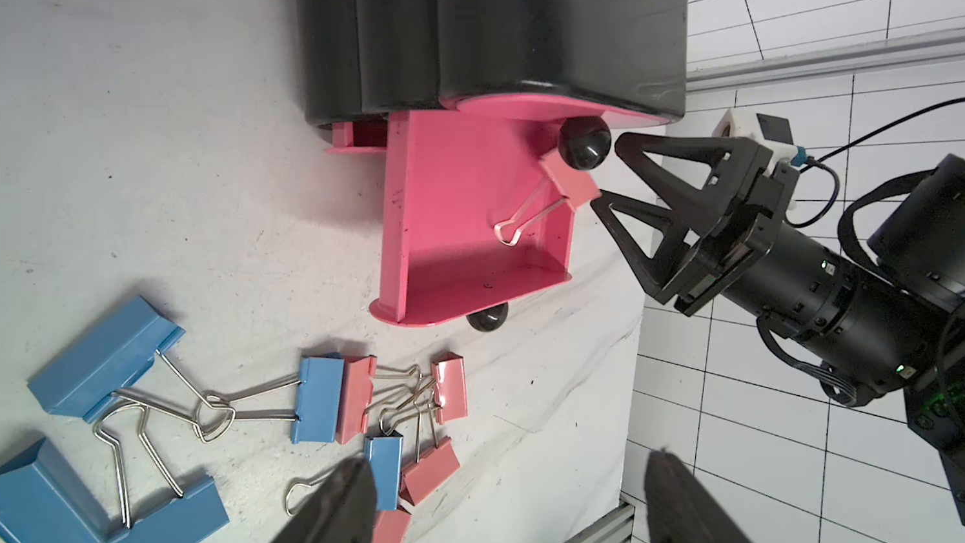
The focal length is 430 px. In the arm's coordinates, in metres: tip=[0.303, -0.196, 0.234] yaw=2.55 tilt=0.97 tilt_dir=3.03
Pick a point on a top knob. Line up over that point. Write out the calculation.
Top knob: pixel (583, 144)
Spot straight below the gripper: (167, 311)
Error right in the picture ≈ 0.152 m
Error up in the picture ≈ 0.080 m
Picture right, in the arm's axes = (cos(yaw), sin(yaw)) = (cos(2.55), sin(2.55)) = (-0.830, 0.558)
Picture up, in the arm's axes = (-sin(yaw), cos(yaw)) = (-0.558, -0.830)
Move = error right × picture right + error up × picture up = 0.152 × (-0.830, 0.558) + 0.080 × (-0.558, -0.830) = (-0.171, 0.018) m
New position = tip + move = (0.303, -0.196) + (-0.171, 0.018) = (0.132, -0.178) m
Distance to move = √((-0.171)² + 0.018²) = 0.172 m
Lined up before moving (within 0.02 m)? 0.172 ≥ 0.02, so no
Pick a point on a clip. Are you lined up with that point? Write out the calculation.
Clip: pixel (568, 180)
Spot straight below the gripper: (167, 311)
Error right in the picture ≈ 0.174 m
Error up in the picture ≈ 0.062 m
Picture right, in the arm's axes = (cos(yaw), sin(yaw)) = (cos(2.55), sin(2.55)) = (-0.830, 0.558)
Picture up, in the arm's axes = (-sin(yaw), cos(yaw)) = (-0.558, -0.830)
Move = error right × picture right + error up × picture up = 0.174 × (-0.830, 0.558) + 0.062 × (-0.558, -0.830) = (-0.179, 0.046) m
New position = tip + move = (0.303, -0.196) + (-0.179, 0.046) = (0.124, -0.150) m
Distance to move = √((-0.179)² + 0.046²) = 0.185 m
Lined up (within 0.02 m)? 0.185 ≥ 0.02, so no
